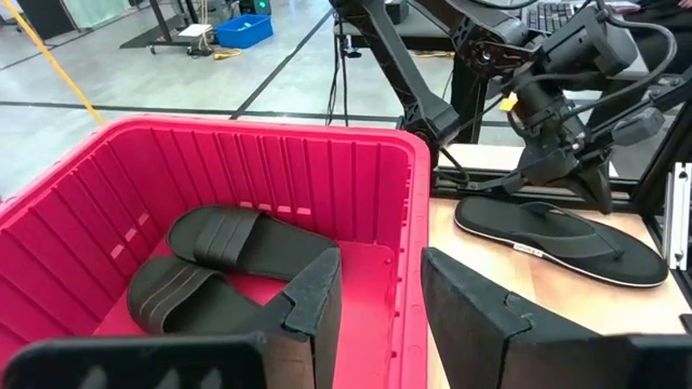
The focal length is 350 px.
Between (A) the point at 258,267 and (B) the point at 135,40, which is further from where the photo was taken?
(B) the point at 135,40

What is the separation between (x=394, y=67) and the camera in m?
0.548

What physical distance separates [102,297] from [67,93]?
12.687 ft

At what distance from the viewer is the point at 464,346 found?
0.076m

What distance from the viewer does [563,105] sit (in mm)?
413

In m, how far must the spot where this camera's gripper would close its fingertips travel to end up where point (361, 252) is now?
0.447

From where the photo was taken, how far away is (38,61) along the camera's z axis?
4.061 metres

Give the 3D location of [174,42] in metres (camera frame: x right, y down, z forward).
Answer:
(-1.968, -1.757, 3.923)

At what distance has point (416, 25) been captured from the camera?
0.915 metres

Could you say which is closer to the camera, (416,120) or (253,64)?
(416,120)

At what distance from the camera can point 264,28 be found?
13.138ft

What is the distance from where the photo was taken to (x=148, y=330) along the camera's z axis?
1.383ft

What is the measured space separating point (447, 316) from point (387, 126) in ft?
8.181

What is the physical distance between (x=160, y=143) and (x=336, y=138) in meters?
0.256

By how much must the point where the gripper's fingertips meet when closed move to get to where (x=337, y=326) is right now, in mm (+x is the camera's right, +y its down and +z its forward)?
(-13, 15, -18)

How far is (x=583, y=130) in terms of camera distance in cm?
41.3

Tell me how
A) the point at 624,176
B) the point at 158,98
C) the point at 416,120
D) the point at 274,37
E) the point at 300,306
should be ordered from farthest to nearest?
the point at 274,37
the point at 158,98
the point at 624,176
the point at 416,120
the point at 300,306

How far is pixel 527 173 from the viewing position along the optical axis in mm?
456

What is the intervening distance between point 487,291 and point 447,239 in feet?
1.687

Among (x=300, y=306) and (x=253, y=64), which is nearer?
(x=300, y=306)

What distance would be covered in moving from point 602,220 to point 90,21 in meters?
6.111

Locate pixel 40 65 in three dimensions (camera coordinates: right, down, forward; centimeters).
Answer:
(-349.6, -150.5, 392.9)

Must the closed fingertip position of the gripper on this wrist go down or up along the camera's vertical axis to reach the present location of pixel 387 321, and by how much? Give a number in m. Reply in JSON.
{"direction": "down", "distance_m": 0.145}

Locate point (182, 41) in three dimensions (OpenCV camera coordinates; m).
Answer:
(-1.894, -1.780, 3.947)

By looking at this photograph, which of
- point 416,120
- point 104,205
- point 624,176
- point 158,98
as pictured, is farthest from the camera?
point 158,98

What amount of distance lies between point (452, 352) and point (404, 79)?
52.0cm

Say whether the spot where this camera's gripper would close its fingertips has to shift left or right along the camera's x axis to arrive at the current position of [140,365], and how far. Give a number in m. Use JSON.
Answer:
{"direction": "left", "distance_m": 0.032}
